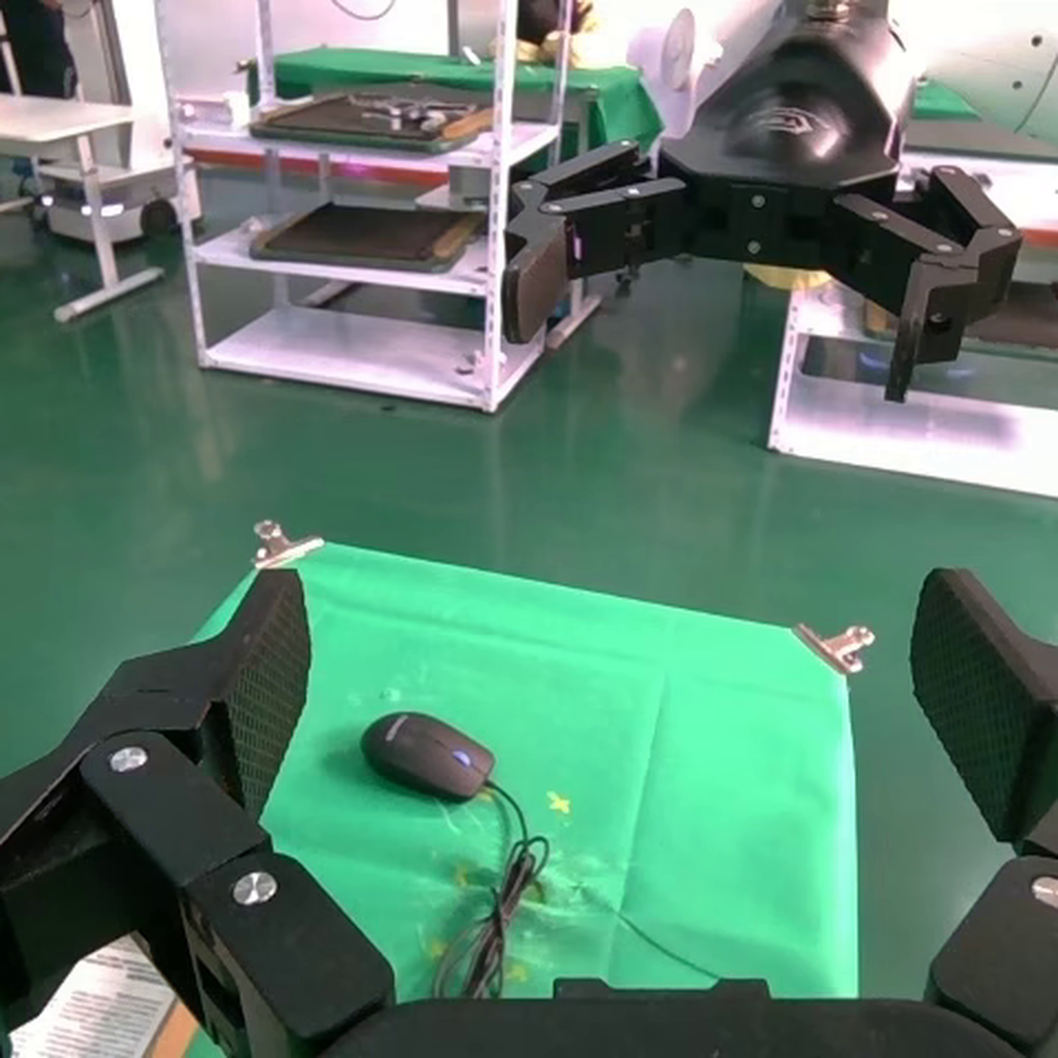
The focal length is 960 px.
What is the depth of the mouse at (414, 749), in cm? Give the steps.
True span ≈ 9.5 cm
Opposite edges: (367, 731), (488, 779)
Span in the image = √((488 − 367)² + (779 − 731)²) = 130 px
Depth = focal length × true span / span in the image = 960 × 9.5 / 130 = 70.2 cm
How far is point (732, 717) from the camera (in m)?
0.778
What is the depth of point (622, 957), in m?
0.597
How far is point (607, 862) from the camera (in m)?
0.656
